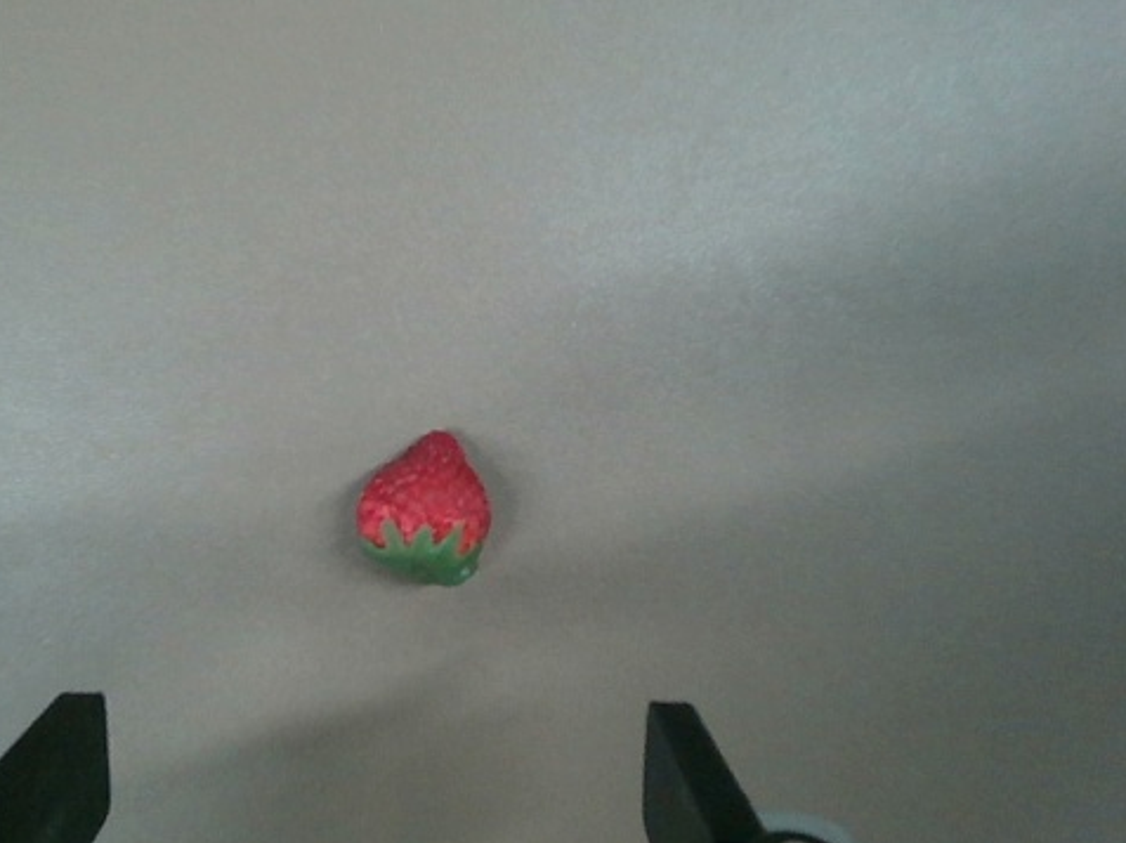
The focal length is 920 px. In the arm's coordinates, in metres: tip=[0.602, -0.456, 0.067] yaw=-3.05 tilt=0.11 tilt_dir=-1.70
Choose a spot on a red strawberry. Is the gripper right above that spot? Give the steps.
Red strawberry: at (423, 508)
Where the gripper would land: (388, 657)
Offset right in the image ≈ 0.010 m
Offset up in the image ≈ 0.040 m
Image right, in the arm's axes = (cos(yaw), sin(yaw)) = (cos(-3.05), sin(-3.05)) = (-0.996, -0.091)
Image up, in the arm's axes = (-sin(yaw), cos(yaw)) = (0.091, -0.996)
Move = offset right × image right + offset up × image up = 0.010 × (-0.996, -0.091) + 0.040 × (0.091, -0.996) = (-0.006, -0.041) m
Goal = tip + move = (0.602, -0.456) + (-0.006, -0.041) = (0.596, -0.497) m
Distance to move = √((-0.006)² + (-0.041)²) = 0.041 m
Lined up (within 0.02 m)? 0.041 ≥ 0.02, so no
